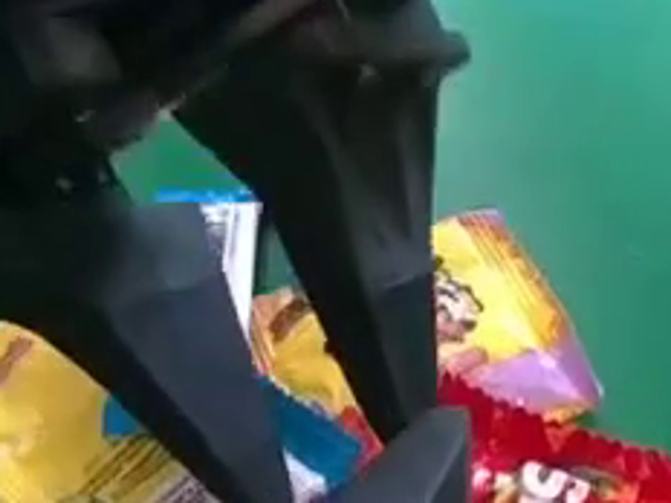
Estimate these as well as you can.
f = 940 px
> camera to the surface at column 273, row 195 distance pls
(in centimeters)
Approximately 16.9 centimeters.
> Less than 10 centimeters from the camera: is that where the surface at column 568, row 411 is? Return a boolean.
false
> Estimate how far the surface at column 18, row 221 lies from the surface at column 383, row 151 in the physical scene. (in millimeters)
Straight line: 66 millimeters.
